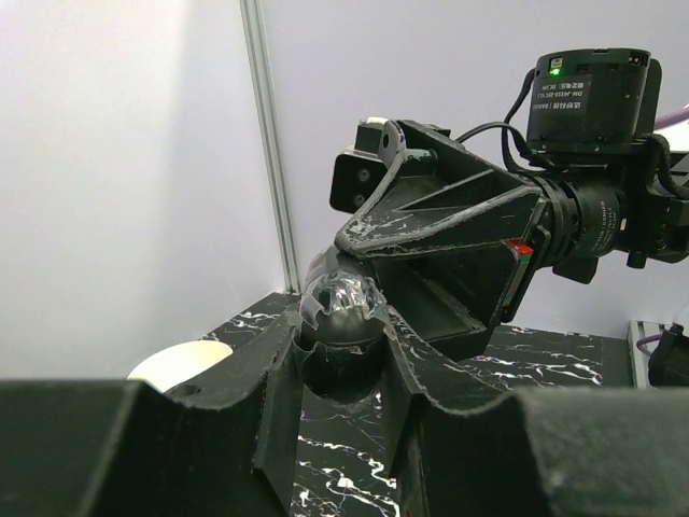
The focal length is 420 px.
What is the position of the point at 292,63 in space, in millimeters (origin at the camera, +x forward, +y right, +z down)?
(876, -113, -419)

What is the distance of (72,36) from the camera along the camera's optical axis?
60.1 cm

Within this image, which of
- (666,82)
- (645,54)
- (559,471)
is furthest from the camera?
(666,82)

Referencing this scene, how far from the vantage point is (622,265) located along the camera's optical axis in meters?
0.72

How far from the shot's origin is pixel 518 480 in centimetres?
3.4

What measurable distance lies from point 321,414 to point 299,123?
2.019 feet

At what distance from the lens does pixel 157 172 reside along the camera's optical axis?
2.428ft

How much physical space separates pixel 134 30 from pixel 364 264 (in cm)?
74.9

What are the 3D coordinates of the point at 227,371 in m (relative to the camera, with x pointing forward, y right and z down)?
(0.087, -0.025, 0.023)

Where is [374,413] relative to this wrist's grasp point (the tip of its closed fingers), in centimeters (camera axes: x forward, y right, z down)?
(44.0, 4.1, 19.2)

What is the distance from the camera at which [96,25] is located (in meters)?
0.63

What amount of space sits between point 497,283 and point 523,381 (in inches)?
19.83

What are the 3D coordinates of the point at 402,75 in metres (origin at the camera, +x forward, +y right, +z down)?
(0.772, 0.104, -0.345)

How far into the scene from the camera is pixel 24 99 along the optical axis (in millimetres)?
557

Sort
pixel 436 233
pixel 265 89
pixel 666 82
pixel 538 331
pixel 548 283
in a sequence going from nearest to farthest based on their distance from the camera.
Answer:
pixel 436 233 < pixel 666 82 < pixel 538 331 < pixel 548 283 < pixel 265 89

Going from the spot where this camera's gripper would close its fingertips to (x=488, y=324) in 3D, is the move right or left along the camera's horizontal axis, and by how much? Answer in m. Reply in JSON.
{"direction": "right", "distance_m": 0.065}

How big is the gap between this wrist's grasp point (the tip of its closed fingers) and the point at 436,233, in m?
0.05

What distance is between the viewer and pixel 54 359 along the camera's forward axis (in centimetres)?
61.8

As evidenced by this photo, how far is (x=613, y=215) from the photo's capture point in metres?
0.24

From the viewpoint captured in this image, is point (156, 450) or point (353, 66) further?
point (353, 66)

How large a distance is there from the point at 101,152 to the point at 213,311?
376mm

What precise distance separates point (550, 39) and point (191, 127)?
0.64 m

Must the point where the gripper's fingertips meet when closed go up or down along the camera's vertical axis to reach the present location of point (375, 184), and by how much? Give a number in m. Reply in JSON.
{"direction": "up", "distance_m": 0.070}

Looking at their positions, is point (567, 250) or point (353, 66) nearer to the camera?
point (567, 250)

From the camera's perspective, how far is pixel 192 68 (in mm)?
781

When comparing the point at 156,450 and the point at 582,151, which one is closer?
the point at 156,450
